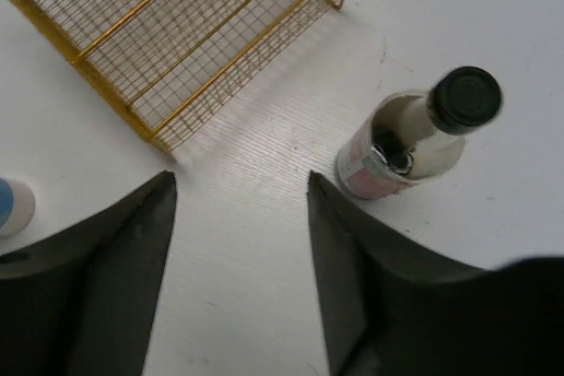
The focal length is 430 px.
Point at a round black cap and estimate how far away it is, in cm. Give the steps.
Location: (467, 97)
Opposite edges: (432, 117), (497, 81)
Size in pixels = sqrt((497 - 432)^2 + (117 - 81)^2) = 74 px
True size: about 3.5 cm
Depth = focal length * true size / size in pixels = 430 * 3.5 / 74 = 20.3 cm
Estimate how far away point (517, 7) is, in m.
0.483
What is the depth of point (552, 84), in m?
0.461
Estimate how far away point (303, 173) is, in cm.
44.8
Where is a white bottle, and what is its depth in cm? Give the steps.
Location: (410, 141)
Opposite edges: (402, 92), (436, 176)
Size in pixels = sqrt((436 - 402)^2 + (176 - 92)^2) = 91 px
True size: about 5.8 cm
Depth = focal length * true size / size in pixels = 430 * 5.8 / 91 = 27.4 cm
